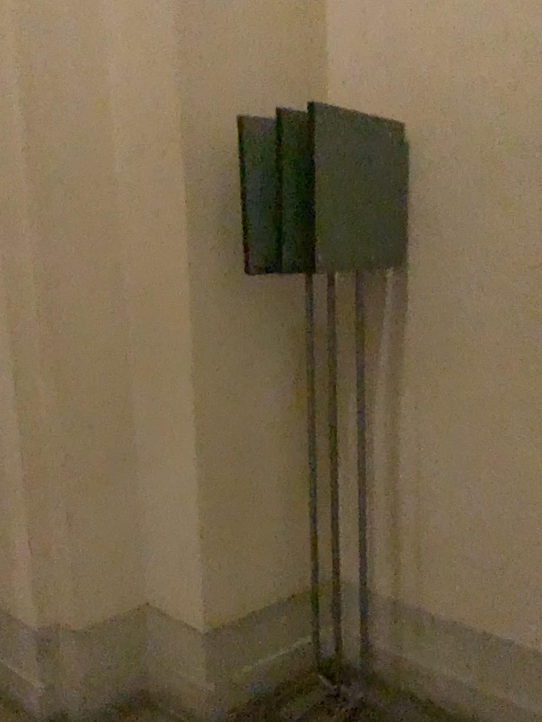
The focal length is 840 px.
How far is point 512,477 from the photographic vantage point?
2342 millimetres

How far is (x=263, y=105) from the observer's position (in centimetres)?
248

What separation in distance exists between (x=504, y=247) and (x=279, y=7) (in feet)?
3.18

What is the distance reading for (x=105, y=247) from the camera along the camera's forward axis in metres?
2.48

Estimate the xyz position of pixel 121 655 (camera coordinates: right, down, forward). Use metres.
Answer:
(-0.47, 0.93, 2.59)

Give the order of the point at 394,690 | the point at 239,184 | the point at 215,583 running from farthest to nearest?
the point at 394,690 > the point at 215,583 > the point at 239,184

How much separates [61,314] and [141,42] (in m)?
0.79

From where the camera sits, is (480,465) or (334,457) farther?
(334,457)

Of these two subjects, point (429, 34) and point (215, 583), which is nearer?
point (429, 34)

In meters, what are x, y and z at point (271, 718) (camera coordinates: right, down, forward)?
(0.00, 1.11, 2.55)

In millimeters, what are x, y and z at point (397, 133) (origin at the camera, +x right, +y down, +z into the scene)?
(363, -651, 2436)

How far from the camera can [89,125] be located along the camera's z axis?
7.99ft

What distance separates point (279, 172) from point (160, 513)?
3.58 ft

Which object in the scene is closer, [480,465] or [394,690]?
[480,465]

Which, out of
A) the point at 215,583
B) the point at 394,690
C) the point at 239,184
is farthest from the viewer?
the point at 394,690

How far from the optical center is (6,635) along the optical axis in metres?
2.69

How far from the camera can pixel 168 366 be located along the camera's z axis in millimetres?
2476

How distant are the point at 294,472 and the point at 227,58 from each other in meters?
1.28

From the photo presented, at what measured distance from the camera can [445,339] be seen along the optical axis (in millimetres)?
2455

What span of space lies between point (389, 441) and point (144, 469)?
0.78 metres

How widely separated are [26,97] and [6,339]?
672mm

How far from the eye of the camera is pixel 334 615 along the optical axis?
9.48ft

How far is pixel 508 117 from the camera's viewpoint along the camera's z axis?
222 centimetres
